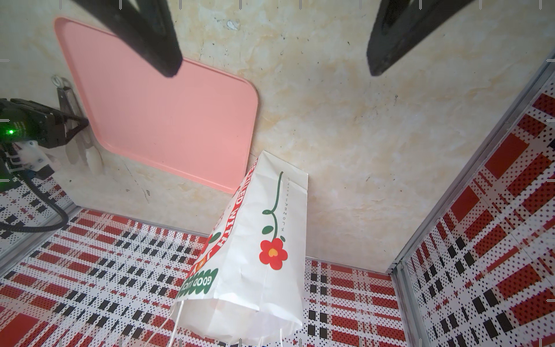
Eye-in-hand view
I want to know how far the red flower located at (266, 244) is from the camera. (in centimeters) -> 26.6 centimetres
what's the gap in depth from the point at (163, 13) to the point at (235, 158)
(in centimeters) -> 36.2 centimetres
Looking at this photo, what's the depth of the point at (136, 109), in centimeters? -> 41.3 centimetres
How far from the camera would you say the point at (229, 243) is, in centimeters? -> 25.5 centimetres
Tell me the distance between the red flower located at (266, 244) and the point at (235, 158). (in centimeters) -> 22.3 centimetres
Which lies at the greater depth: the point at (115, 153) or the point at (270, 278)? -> the point at (115, 153)
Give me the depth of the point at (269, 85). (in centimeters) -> 33.2 centimetres
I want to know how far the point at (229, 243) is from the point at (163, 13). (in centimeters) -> 23.0 centimetres
